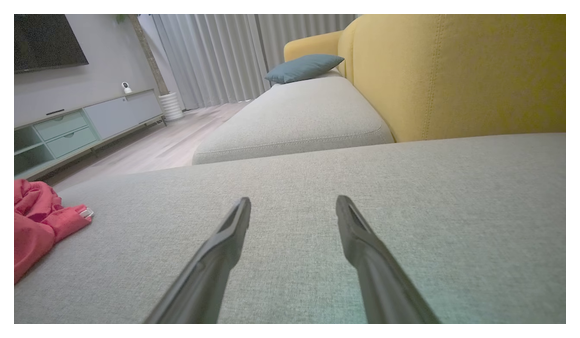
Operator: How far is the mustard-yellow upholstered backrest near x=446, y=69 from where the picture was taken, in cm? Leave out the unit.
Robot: 36.5
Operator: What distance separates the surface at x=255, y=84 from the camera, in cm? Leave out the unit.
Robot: 352.8
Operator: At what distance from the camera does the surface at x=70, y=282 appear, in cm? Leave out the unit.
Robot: 18.1
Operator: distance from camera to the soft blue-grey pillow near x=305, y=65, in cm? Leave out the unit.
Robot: 149.0
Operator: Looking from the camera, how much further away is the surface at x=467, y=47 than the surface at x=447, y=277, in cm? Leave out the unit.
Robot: 20.8
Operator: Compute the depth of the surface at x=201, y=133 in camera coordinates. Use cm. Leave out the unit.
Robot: 216.6
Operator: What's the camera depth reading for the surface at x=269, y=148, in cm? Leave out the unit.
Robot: 54.1
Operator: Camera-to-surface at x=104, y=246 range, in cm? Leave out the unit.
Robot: 21.5
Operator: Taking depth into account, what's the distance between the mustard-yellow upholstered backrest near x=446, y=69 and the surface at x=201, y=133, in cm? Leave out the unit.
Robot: 217.8
